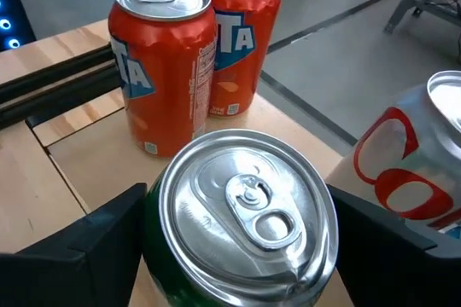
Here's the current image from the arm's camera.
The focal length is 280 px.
Q: Hit the pale can at (414, 169) sideways toward the nearest side edge of the frame. Which way is that, right or left?
A: right
Q: If a push sent the pale can at (414, 169) sliding away from the tall can at (163, 31), which direction would it head from the camera's viewpoint, left or right?
A: right
